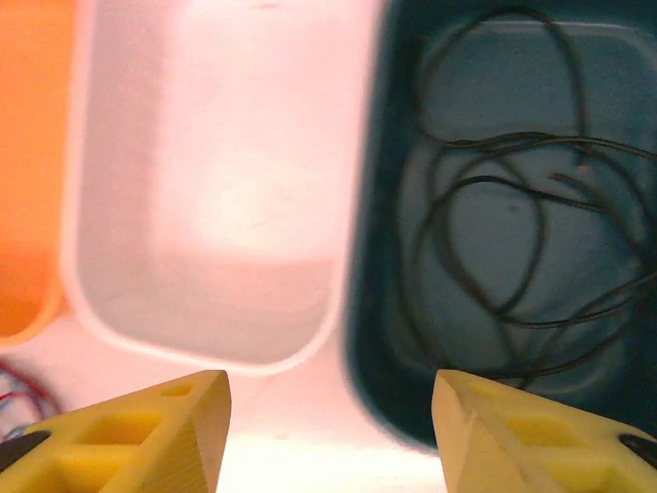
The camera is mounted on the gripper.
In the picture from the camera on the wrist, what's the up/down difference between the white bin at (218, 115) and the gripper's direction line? Up by 2.9 cm.
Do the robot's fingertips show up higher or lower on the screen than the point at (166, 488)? Higher.
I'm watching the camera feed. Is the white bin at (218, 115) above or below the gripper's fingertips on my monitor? Above.
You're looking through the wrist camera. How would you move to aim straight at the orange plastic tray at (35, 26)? Left by 22.0 cm / up by 8.5 cm.
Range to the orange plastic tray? 29.7 cm.
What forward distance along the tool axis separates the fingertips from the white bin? 21.4 cm.
